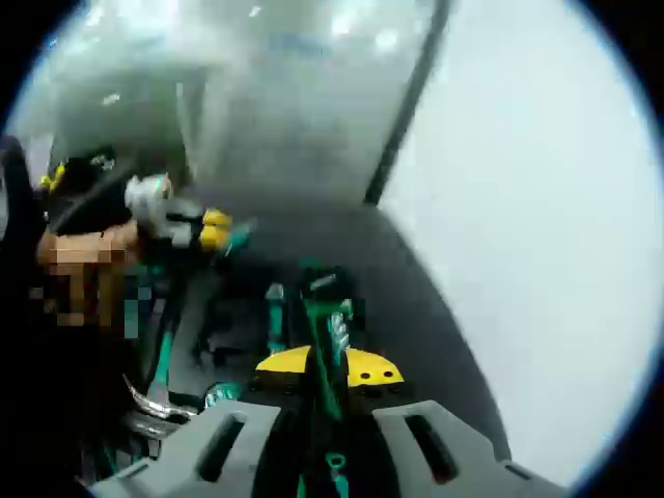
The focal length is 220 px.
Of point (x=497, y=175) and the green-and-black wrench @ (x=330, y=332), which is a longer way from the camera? Point (x=497, y=175)
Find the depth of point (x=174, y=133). 60.2 centimeters
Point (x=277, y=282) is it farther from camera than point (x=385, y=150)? Nope
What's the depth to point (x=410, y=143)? 70.2 centimeters
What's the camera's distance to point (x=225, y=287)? 28.8 centimeters
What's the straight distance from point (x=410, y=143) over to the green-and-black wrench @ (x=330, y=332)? 71.1 centimeters
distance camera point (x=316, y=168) 82.1 centimeters
